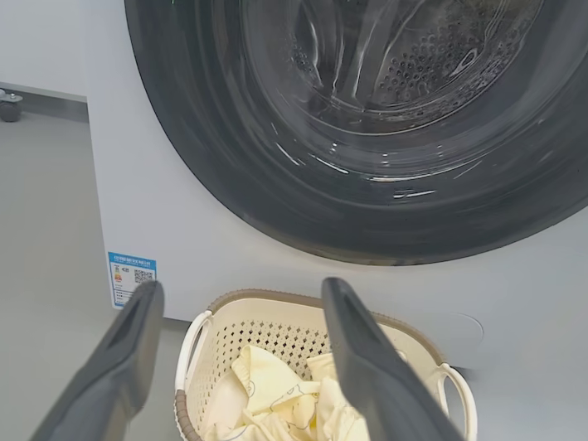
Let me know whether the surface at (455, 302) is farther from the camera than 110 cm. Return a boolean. false
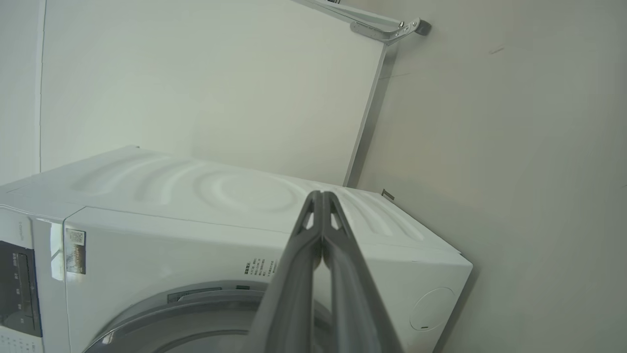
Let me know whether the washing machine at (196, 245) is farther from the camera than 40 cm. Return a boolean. false
